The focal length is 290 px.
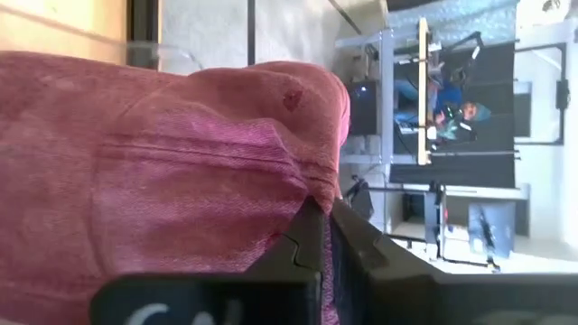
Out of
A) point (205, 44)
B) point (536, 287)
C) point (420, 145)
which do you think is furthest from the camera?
point (420, 145)

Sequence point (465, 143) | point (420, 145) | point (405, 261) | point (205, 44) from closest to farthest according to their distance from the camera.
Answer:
point (405, 261)
point (205, 44)
point (420, 145)
point (465, 143)

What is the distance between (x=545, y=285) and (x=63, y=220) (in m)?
0.152

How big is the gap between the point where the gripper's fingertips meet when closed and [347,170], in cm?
328.4

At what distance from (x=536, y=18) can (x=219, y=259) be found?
400.7cm

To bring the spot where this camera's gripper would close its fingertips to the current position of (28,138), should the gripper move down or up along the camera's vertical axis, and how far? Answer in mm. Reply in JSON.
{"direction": "up", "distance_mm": 29}

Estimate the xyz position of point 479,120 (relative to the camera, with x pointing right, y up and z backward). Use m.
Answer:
(1.993, 0.436, -3.038)

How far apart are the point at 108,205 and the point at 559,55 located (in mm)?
4012

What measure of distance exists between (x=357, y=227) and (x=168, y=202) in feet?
0.265

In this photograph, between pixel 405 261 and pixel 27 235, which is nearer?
pixel 405 261

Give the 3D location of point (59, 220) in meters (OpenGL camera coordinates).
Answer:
(-0.096, -0.024, -0.122)

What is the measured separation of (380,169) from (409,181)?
339 millimetres

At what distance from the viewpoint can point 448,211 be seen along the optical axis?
9.309ft

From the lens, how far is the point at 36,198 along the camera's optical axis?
4.90 inches

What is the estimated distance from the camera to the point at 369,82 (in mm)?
2910

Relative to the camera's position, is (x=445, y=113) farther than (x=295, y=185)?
Yes

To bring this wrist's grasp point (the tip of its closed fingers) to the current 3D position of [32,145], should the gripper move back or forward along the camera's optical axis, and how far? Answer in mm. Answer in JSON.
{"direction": "forward", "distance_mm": 21}

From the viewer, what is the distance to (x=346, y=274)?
71 mm

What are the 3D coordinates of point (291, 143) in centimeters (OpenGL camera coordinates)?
(0.1, 0.7, -11.4)

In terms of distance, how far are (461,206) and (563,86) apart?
156.6 cm

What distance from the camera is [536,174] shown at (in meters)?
3.074

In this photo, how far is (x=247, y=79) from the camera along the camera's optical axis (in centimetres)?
13.2

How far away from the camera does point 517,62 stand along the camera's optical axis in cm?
298.6

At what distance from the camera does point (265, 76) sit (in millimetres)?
129

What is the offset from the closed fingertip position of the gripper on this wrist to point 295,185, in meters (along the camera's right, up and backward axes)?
(-0.007, 0.010, -0.004)

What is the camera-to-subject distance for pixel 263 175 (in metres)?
0.117

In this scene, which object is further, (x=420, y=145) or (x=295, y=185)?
(x=420, y=145)
